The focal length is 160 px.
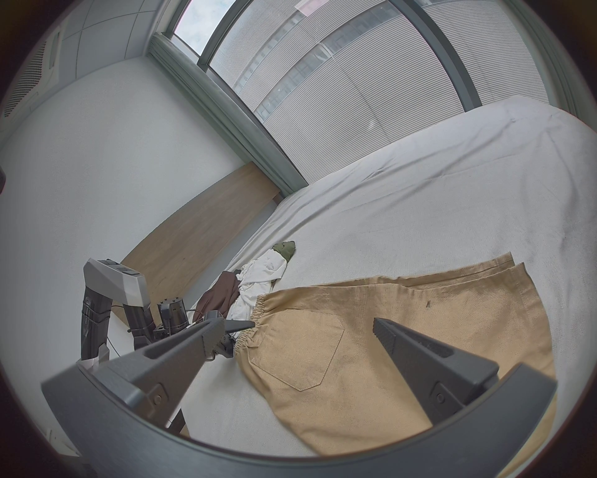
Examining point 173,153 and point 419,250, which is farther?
point 173,153

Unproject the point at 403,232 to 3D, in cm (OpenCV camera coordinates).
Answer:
(20.9, -1.4, 28.6)

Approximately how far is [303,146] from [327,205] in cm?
84.7

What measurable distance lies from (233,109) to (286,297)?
4.740 ft

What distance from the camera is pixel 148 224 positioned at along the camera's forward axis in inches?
30.73

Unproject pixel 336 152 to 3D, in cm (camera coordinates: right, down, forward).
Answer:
(29.9, -65.9, 112.5)

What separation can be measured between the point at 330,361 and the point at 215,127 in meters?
1.73

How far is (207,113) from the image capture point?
110.0cm

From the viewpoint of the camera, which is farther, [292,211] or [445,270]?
[292,211]

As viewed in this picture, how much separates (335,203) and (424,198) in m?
0.34

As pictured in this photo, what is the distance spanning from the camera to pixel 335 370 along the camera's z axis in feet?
0.57

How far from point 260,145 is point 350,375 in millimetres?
1421

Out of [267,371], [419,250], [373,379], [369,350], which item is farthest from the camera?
[419,250]

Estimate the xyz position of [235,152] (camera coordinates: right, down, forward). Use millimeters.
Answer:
(-560, -785, 1303)

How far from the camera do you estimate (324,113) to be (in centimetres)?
96.2

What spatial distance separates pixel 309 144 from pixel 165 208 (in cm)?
115.4

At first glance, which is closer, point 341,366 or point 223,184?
point 341,366

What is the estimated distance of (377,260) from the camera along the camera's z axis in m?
0.28

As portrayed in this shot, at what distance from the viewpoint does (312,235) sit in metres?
0.54

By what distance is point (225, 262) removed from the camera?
1020 millimetres

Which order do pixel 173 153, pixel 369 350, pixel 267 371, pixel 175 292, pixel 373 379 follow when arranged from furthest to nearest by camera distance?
pixel 173 153 → pixel 175 292 → pixel 267 371 → pixel 369 350 → pixel 373 379

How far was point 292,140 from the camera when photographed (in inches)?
48.00

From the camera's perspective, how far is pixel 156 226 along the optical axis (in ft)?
2.67
